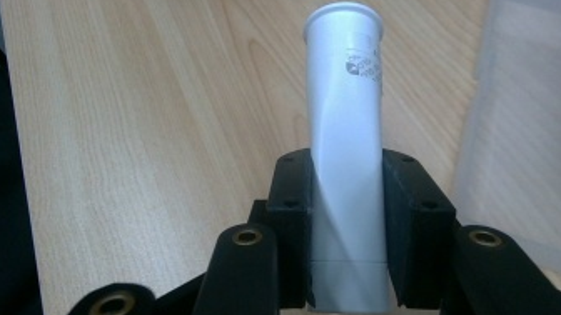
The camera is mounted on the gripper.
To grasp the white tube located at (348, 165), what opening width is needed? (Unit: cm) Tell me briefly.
Around 1.9 cm, I'd say.
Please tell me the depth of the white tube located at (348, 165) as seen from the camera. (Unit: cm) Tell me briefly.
Approximately 9.7 cm.
